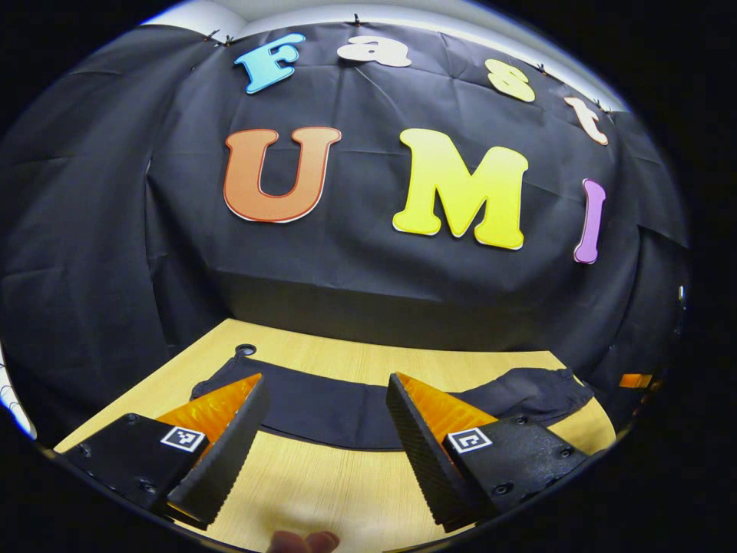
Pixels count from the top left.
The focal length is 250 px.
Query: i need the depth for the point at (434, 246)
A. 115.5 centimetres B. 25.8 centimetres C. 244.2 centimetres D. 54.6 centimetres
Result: D
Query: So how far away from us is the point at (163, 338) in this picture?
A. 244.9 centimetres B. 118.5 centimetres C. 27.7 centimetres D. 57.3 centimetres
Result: D
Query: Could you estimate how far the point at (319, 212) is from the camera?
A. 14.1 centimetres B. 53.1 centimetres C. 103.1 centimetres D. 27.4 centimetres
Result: B
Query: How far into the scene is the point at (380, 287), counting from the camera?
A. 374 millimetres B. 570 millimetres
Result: B
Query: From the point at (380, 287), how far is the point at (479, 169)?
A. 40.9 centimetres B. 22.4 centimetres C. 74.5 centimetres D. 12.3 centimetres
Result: A
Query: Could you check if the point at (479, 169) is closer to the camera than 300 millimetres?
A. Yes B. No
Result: B
